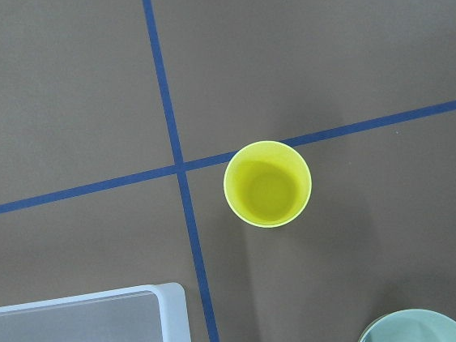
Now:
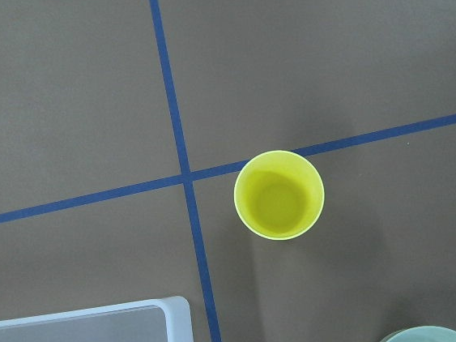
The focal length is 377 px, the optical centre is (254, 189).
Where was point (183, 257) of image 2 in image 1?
[178, 245]
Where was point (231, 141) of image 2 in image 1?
[223, 131]
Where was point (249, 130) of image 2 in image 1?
[241, 121]
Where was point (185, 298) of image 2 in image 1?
[180, 284]
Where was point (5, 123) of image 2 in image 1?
[2, 116]
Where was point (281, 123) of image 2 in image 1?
[272, 113]
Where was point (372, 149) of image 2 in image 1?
[362, 138]
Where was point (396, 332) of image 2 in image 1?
[384, 315]
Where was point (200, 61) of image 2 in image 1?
[192, 53]
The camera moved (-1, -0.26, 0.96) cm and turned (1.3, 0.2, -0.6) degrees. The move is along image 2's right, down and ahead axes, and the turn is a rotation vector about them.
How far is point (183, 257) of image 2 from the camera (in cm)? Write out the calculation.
In image 1: (178, 245)
Lens distortion: small
Without the rotation = (178, 245) rotated by (-1.3, -0.2, 0.6) degrees = (176, 253)
Parallax in x = 176 - 183 = -7 px, too small to triangulate
Depth by eye ~ 39.6 cm
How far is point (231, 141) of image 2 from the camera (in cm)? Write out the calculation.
In image 1: (223, 131)
Lens distortion: small
Without the rotation = (223, 131) rotated by (-1.3, -0.2, 0.6) degrees = (222, 139)
Parallax in x = 222 - 231 = -9 px, too small to triangulate
Depth by eye ~ 41.2 cm
